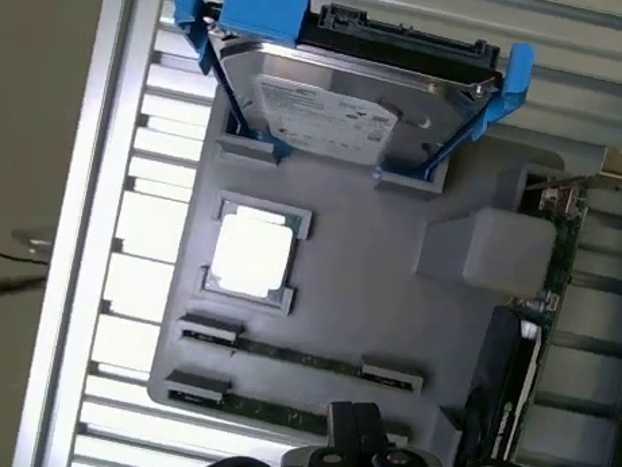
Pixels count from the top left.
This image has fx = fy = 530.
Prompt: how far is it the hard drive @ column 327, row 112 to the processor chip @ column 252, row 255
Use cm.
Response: 11.0

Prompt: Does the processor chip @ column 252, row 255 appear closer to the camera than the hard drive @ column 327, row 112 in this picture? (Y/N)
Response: N

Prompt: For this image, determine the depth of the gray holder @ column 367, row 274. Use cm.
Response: 32.5

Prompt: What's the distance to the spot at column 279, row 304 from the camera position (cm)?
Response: 31.7

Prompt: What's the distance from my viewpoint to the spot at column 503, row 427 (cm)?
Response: 24.9

